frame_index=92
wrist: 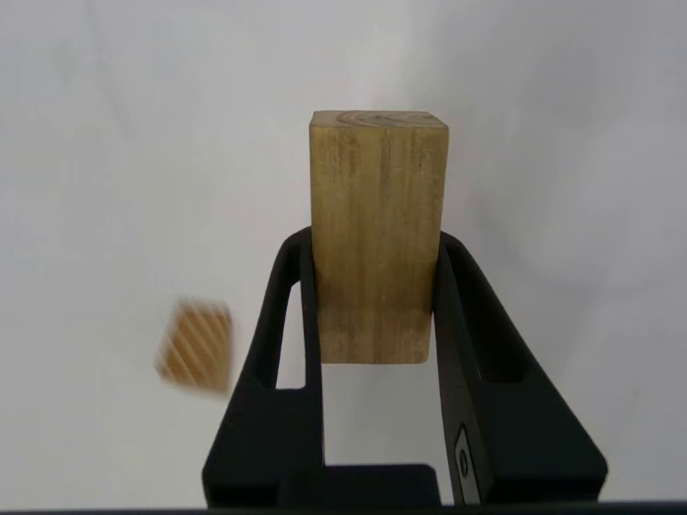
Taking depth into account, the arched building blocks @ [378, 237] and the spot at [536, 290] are 113 millimetres apart.
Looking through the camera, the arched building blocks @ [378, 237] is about 107 millimetres away.
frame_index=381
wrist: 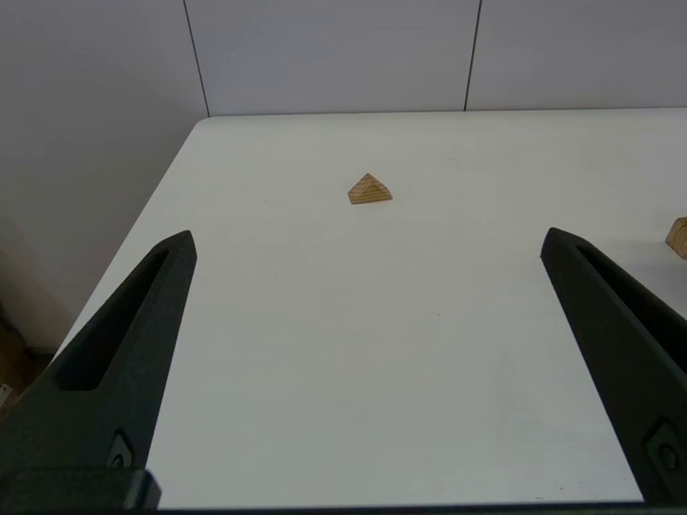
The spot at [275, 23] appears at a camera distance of 648 millimetres.
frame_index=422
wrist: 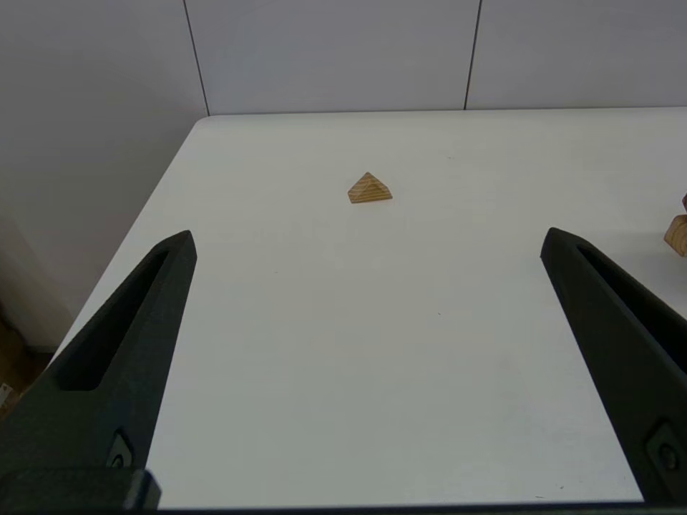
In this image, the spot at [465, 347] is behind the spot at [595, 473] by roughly 79 millimetres.
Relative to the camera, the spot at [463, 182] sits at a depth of 553 millimetres.
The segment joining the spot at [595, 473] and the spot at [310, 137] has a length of 523 millimetres.
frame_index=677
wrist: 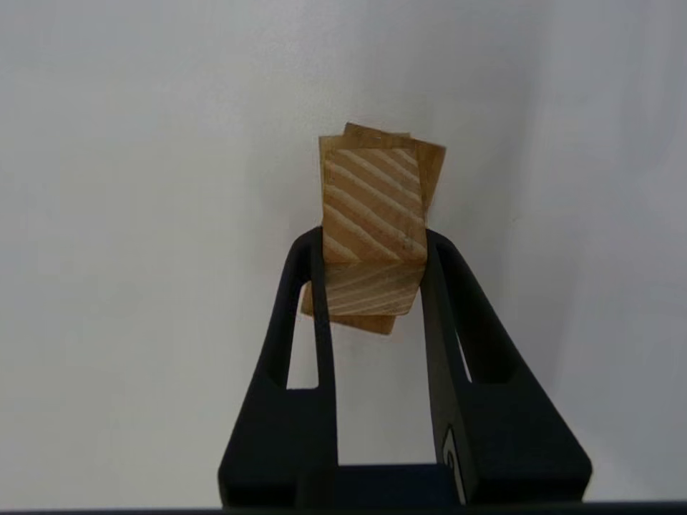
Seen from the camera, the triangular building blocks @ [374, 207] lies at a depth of 119 millimetres.
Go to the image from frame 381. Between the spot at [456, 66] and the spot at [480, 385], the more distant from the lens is the spot at [456, 66].
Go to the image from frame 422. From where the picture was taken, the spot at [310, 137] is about 657 millimetres away.
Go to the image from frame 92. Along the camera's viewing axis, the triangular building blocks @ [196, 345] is 222 millimetres out.
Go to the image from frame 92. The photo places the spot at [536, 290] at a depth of 191 millimetres.
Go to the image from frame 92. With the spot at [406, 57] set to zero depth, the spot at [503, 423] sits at -104 millimetres.
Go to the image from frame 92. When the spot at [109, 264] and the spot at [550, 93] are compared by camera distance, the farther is the spot at [109, 264].
